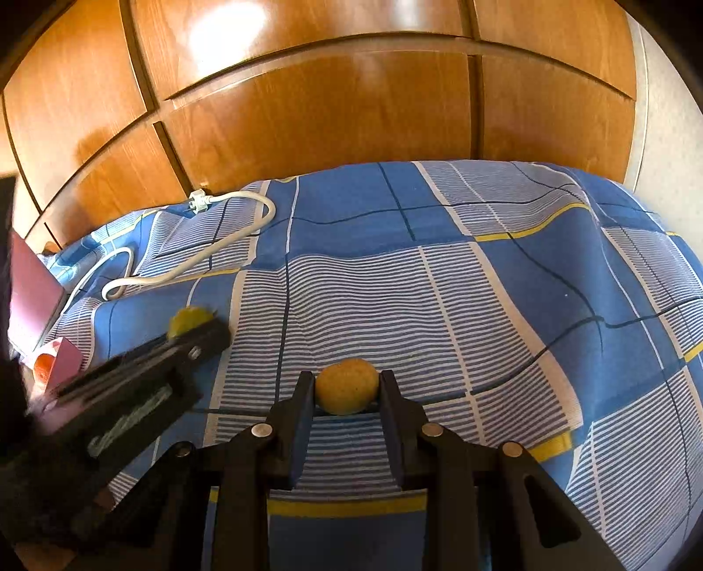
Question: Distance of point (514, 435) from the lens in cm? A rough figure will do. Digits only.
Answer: 9

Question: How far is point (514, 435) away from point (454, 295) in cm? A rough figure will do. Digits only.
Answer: 9

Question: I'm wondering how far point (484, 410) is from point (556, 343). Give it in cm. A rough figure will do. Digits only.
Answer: 6

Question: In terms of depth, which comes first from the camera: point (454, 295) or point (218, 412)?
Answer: point (218, 412)

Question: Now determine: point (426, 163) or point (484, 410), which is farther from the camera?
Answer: point (426, 163)

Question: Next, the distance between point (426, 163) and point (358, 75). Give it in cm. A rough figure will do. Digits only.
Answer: 13

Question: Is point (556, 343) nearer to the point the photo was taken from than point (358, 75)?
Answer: Yes.

